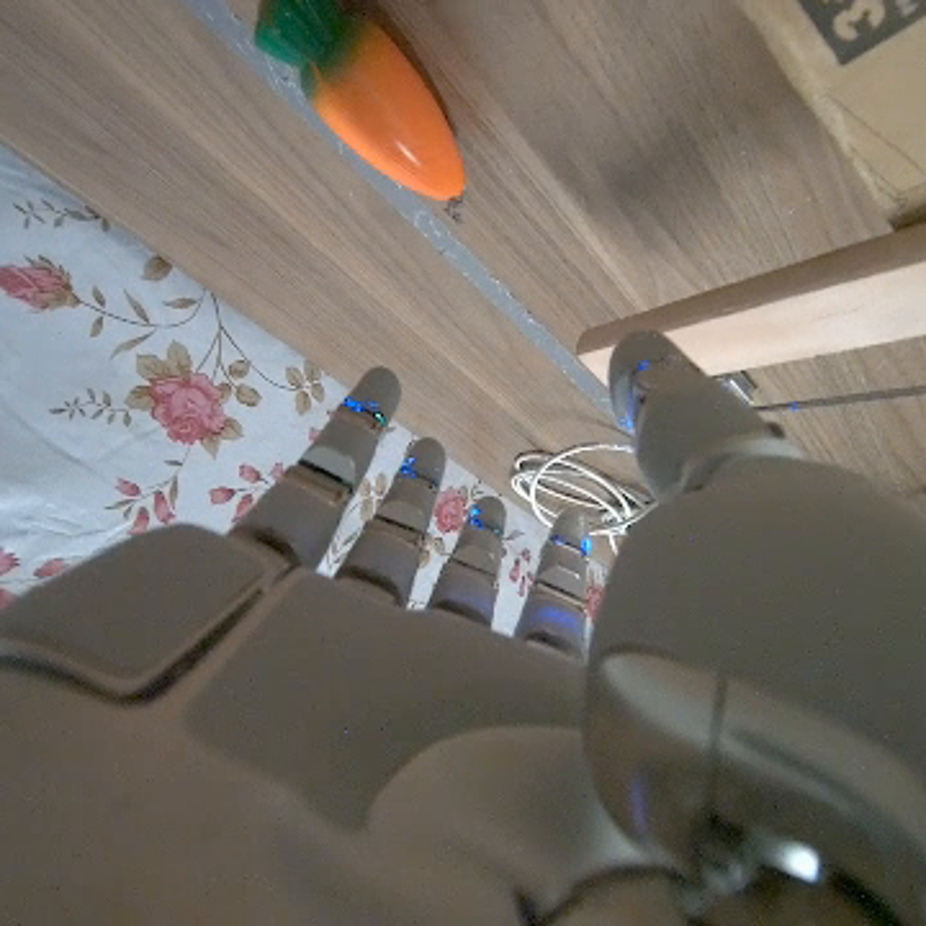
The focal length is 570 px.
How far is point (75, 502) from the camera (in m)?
0.434
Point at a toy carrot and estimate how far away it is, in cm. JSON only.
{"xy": [366, 91], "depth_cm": 20.9}
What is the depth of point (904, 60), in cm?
11.5
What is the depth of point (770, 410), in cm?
35.4
